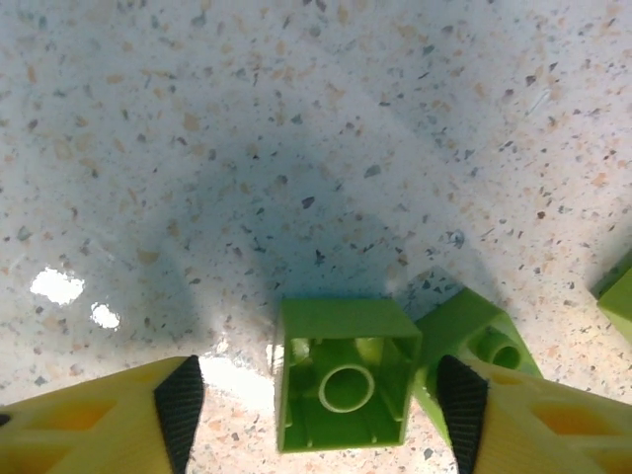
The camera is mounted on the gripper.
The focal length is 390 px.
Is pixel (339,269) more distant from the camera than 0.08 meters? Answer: yes
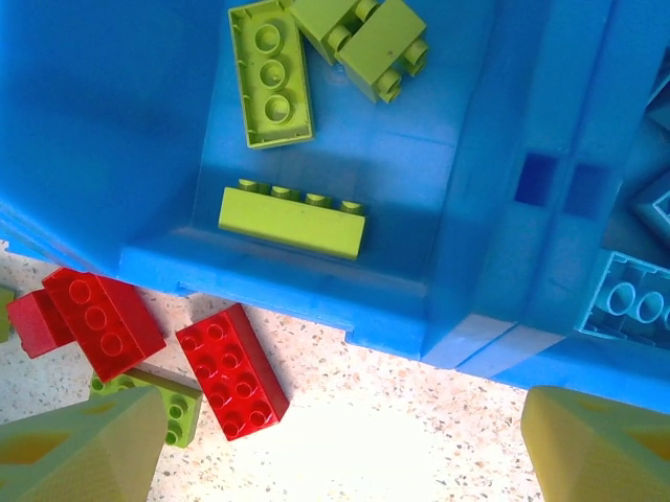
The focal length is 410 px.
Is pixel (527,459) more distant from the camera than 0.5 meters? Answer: no
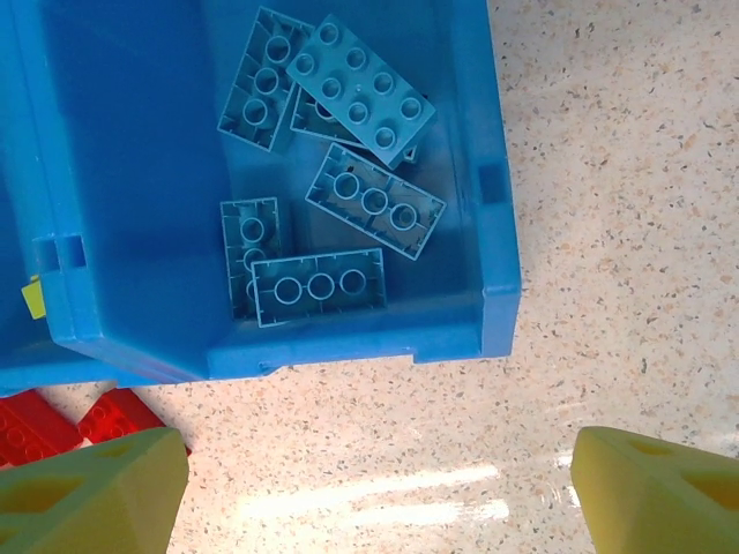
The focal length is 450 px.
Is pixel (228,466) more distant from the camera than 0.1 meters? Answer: yes
